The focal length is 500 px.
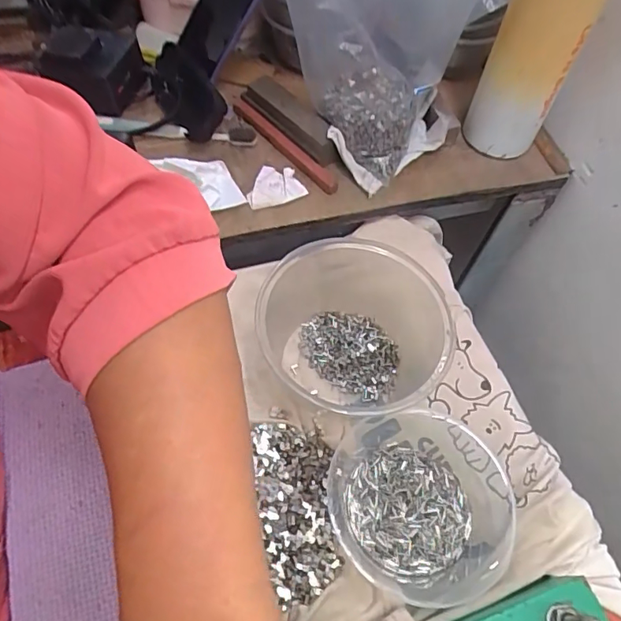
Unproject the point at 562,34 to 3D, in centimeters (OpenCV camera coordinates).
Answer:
(20.1, -22.0, 40.0)

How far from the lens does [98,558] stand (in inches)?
13.41

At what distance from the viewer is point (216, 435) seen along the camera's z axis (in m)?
0.181

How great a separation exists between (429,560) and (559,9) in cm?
42.3

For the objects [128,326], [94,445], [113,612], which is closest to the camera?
[128,326]

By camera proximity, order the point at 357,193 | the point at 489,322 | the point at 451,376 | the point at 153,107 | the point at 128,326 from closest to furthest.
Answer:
the point at 128,326, the point at 451,376, the point at 357,193, the point at 153,107, the point at 489,322

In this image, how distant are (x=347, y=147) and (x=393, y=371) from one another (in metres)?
0.213

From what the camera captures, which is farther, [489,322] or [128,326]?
[489,322]

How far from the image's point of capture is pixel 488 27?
1.605ft

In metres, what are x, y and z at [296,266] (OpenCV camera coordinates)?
(-0.011, -0.036, 0.415)

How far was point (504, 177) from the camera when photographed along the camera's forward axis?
1.609 feet

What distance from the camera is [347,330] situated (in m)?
0.435

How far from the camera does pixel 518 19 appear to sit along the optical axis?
424mm

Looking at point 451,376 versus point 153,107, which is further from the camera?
point 153,107

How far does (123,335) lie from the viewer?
0.607 ft

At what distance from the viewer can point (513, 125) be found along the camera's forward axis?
47.2cm

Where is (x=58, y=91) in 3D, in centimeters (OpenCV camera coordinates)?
(-10.8, -9.4, 21.5)

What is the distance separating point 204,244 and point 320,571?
240 mm

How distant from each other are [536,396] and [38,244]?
595 millimetres

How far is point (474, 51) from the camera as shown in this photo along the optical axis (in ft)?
1.750

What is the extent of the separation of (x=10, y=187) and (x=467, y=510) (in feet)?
1.116

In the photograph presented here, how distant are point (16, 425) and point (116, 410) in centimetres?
26.1

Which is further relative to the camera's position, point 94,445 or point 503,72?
point 503,72
